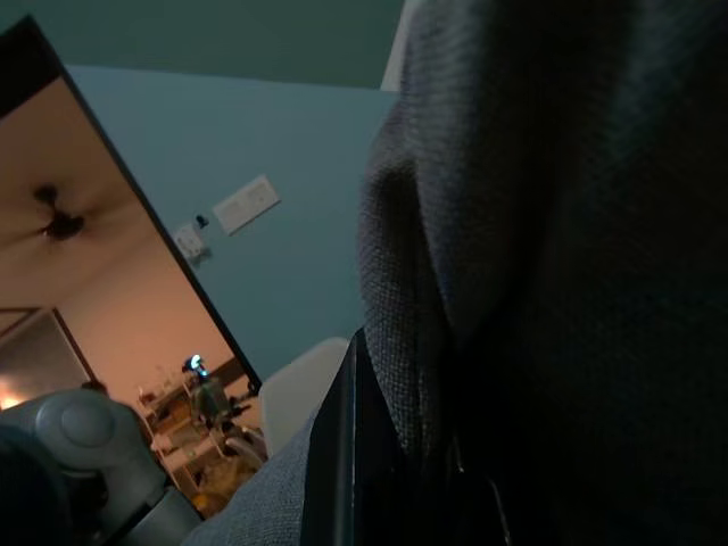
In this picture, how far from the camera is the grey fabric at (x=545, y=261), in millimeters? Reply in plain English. The estimated depth of the grey fabric at (x=545, y=261) from the camera is 60mm.
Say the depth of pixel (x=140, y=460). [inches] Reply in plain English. The camera is separated from pixel (x=140, y=460) by 13.0in.
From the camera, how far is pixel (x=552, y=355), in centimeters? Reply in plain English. In this image, the depth of pixel (x=552, y=355) is roughly 6.6cm.
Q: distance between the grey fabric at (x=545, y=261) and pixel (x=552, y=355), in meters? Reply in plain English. The distance of the grey fabric at (x=545, y=261) from pixel (x=552, y=355) is about 0.015m.
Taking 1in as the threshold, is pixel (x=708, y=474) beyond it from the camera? Yes.
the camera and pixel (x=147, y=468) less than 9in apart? No.
